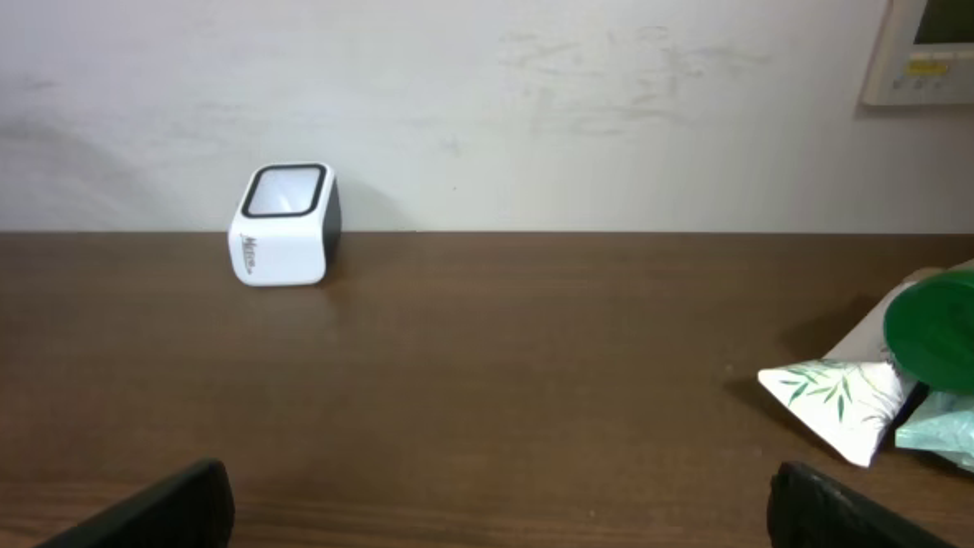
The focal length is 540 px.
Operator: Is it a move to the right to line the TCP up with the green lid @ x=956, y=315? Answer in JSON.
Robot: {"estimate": true}
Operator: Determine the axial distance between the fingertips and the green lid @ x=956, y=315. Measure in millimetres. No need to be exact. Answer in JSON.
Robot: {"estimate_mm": 201}
